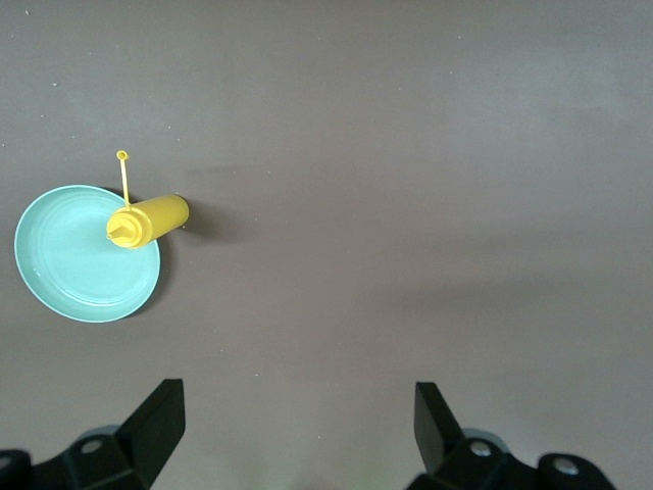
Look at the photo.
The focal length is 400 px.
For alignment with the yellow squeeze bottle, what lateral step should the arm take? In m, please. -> left by 0.190 meters
